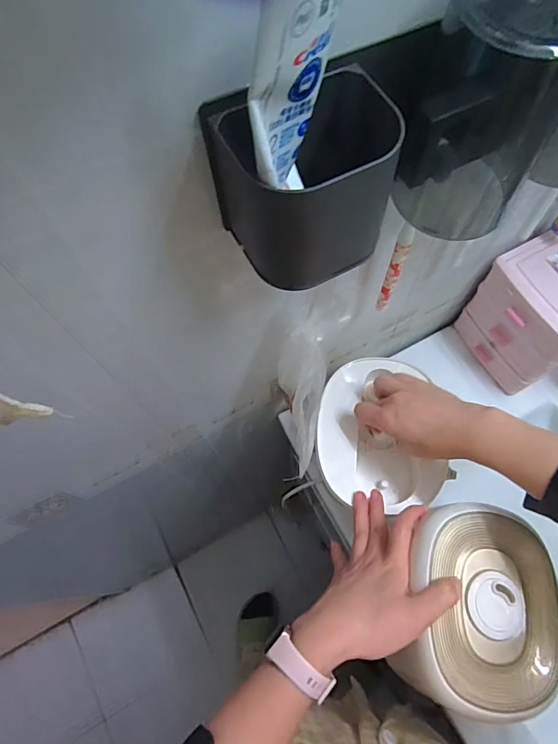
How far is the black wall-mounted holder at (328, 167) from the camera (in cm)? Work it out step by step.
Opposite edges: (244, 90), (293, 292)
True size ≈ 10.3 cm
Size in the image = sqrt((293 - 244)^2 + (292 - 90)^2) = 208 px
Focal length ≈ 440 px
Distance = focal length * true size / size in the image = 440 * 10.3 / 208 = 21.8 cm
